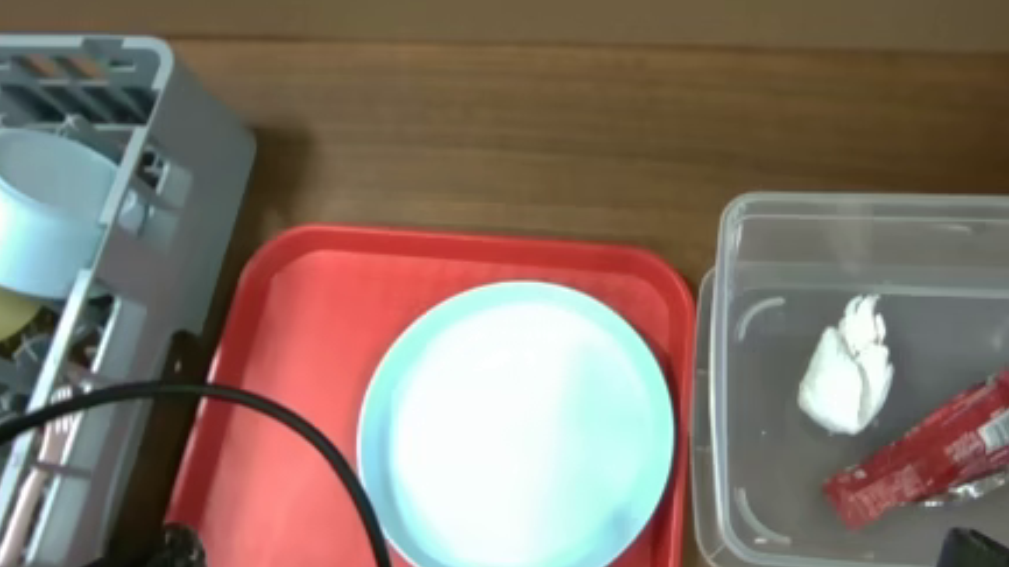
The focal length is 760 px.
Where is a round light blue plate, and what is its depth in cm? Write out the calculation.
Pixel: (518, 435)
Edge pixels: (374, 504), (662, 373)
Size in pixels = sqrt((662 - 374)^2 + (504 - 373)^2) = 316 px
Physical size: about 18.4 cm
Distance from the camera = focal length * physical size / size in pixels = 760 * 18.4 / 316 = 44.3 cm
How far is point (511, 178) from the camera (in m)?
0.53
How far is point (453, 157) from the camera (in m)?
0.54
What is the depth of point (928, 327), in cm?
45.8
